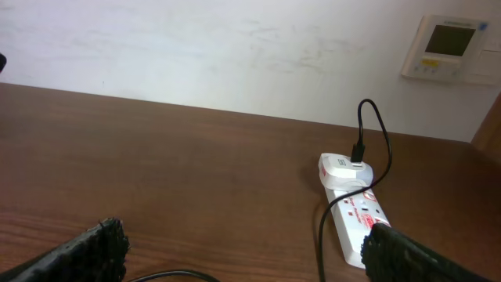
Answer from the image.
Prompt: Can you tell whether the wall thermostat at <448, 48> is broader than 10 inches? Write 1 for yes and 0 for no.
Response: 0

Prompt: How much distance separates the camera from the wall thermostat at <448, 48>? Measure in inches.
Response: 20.8

